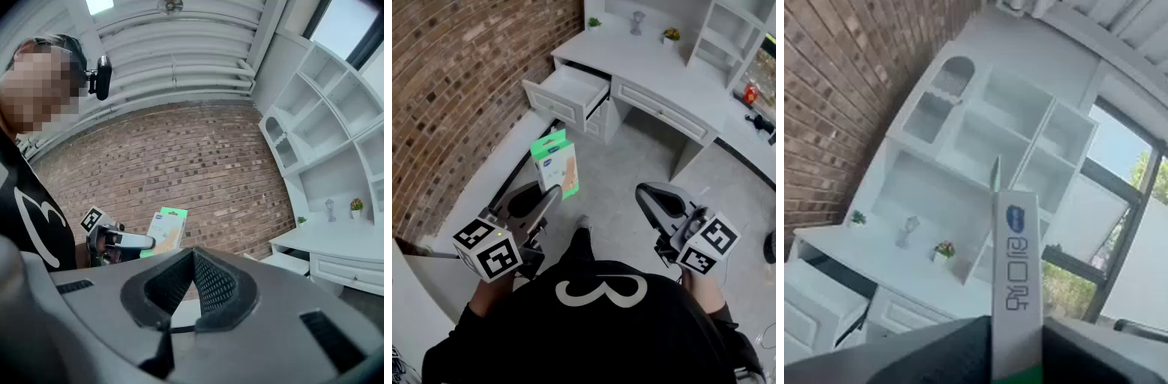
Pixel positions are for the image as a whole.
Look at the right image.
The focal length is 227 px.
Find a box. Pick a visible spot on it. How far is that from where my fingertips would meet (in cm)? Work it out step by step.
Where the fingertips would meet: pixel (1026, 313), depth ≈ 11.0 cm
Box: pixel (1016, 307), depth ≈ 9.4 cm
Forward = object depth - fingertip depth = 9.4 - 11.0 = -1.6 cm
Right of the fingertips ≈ -0.6 cm
Down from the fingertips ≈ -1.0 cm
Total distance = √(forward² + right² + down²) = √((-1.6)² + (-0.6)² + (-1.0)²) = 2.0 cm
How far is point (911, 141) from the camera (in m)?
1.06
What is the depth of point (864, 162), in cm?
120.5
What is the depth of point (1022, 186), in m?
1.44
